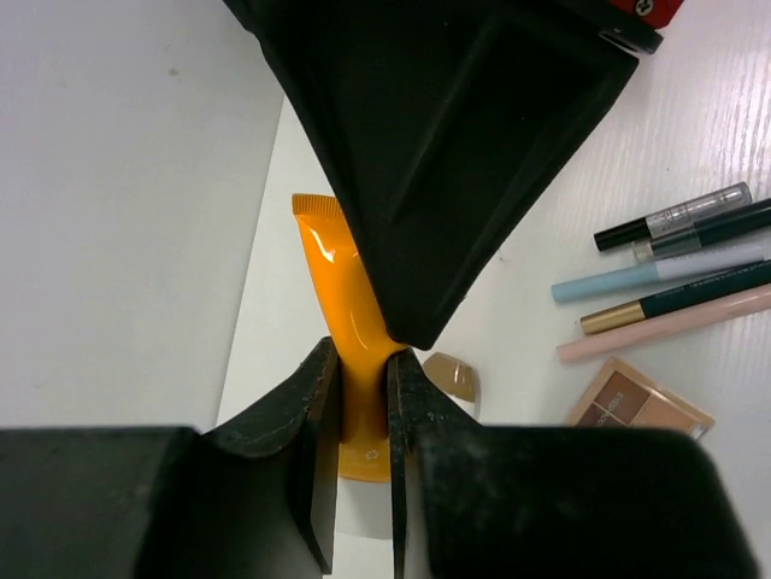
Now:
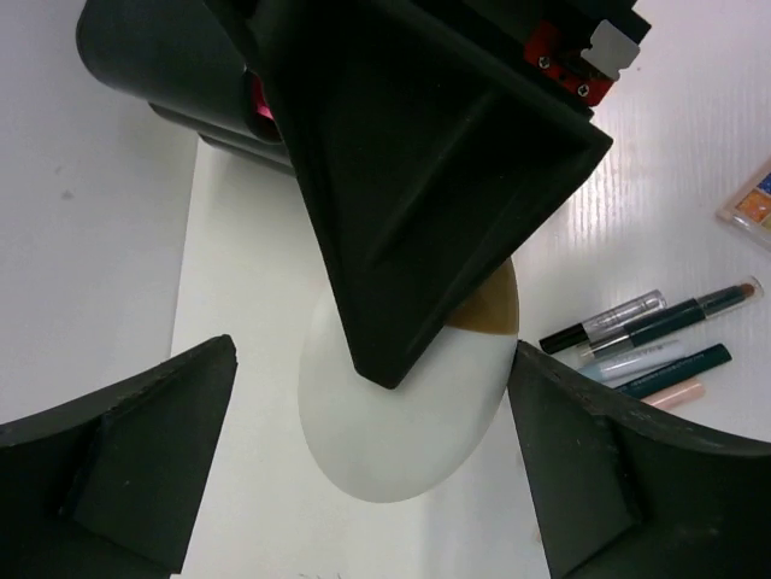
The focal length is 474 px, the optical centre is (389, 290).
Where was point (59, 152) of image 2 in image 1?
[169, 31]
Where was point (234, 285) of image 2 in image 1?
[313, 173]
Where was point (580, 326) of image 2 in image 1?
[643, 220]
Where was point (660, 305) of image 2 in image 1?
[743, 200]
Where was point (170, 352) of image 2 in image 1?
[255, 233]
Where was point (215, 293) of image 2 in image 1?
[296, 180]
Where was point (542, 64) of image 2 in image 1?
moved
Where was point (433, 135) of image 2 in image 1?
moved
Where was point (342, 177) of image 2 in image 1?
moved
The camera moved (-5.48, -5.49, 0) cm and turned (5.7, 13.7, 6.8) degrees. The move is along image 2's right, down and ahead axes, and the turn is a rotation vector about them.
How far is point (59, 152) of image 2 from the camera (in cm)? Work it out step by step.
Same point in image 1: (169, 31)
Lens distortion: small
With the camera's turn undone = (169, 31) rotated by (-5.7, -13.7, -6.8) degrees = (-5, 91)
Parallax in x = -5 − 59 = -64 px
Pixels from centre = -5 − 389 = -394 px
Depth = (focal length × move right − pixels from centre × move ahead) ÷ parallax = (474 × (-5.48) − (-394) × 0) ÷ (-64) = (-2597.52 − 0) ÷ (-64) = -2597.52 ÷ (-64) = 40.6 cm
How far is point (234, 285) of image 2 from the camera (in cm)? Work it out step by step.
Same point in image 1: (313, 173)
Lens distortion: small
With the camera's turn undone = (313, 173) rotated by (-5.7, -13.7, -6.8) degrees = (181, 233)
Parallax in x = 181 − 234 = -53 px
Pixels from centre = 181 − 389 = -208 px
Depth = (focal length × move right − pixels from centre × move ahead) ÷ parallax = (474 × (-5.48) − (-208) × 0) ÷ (-53) = (-2597.52 − 0) ÷ (-53) = -2597.52 ÷ (-53) = 49.0 cm
